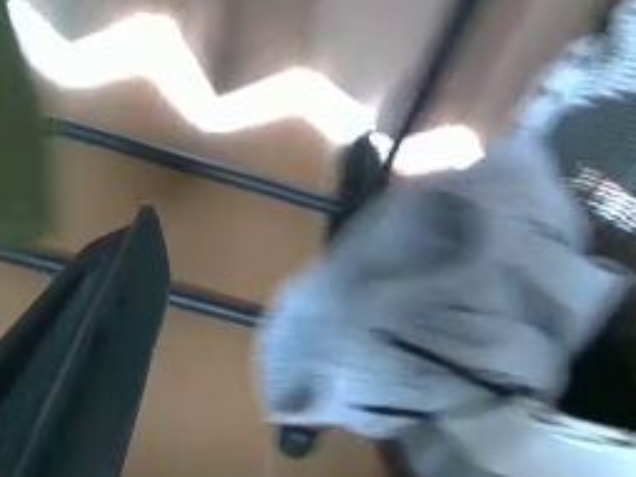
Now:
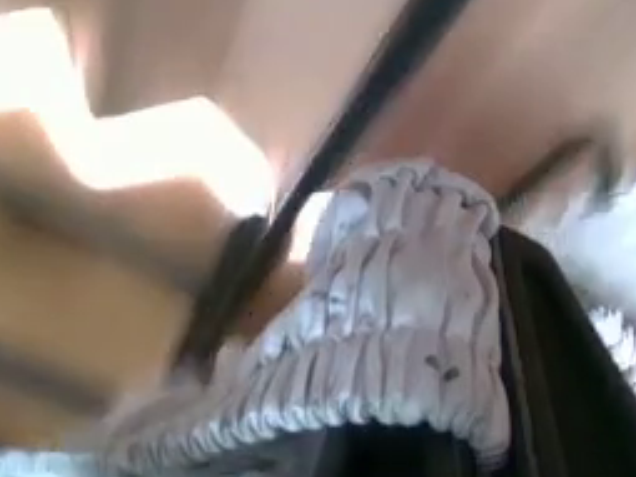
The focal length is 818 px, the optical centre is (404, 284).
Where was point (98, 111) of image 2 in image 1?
[217, 87]
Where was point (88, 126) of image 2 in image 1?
[212, 93]
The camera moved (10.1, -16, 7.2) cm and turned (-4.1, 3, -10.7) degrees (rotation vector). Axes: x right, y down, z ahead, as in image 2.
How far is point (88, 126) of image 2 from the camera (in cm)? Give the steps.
Match in image 1: (212, 93)
Lens distortion: small
Corrected for the turn = (212, 93) rotated by (4.1, -3, 10.7) degrees = (208, -10)
Disparity in y = -10 - 126 = -136 px
Pixels from centre = -10 - 284 = -294 px
Depth = (focal length * move down - pixels from centre * move ahead) / disparity = (818 * (-16) - (-294) * 7.2) / (-136) = (-13088 - (-2116.8)) / (-136) = -10971.2 / (-136) = 80.7 cm
